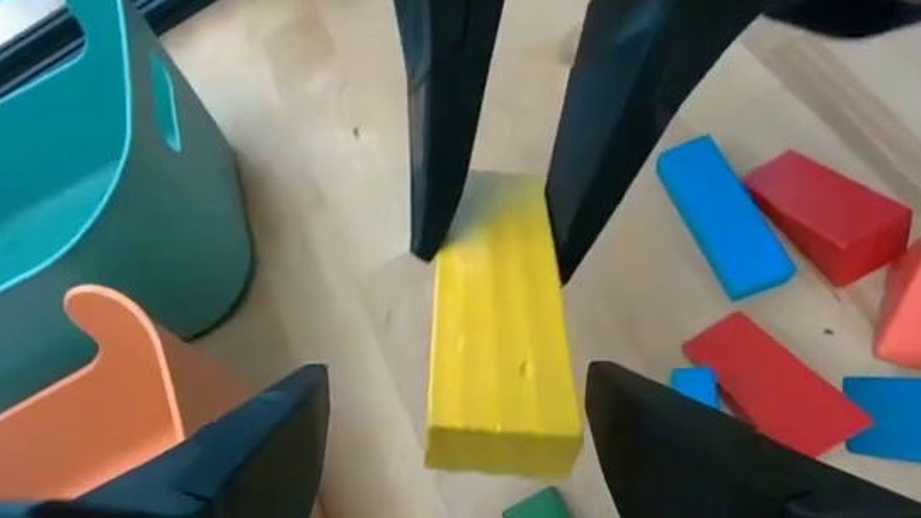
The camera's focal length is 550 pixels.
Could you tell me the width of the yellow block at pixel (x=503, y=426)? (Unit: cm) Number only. 2.2
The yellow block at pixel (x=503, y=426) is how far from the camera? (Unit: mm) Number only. 80
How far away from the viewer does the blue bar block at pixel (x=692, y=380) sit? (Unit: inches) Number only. 8.3
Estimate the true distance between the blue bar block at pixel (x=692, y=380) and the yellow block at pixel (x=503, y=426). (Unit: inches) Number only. 6.3
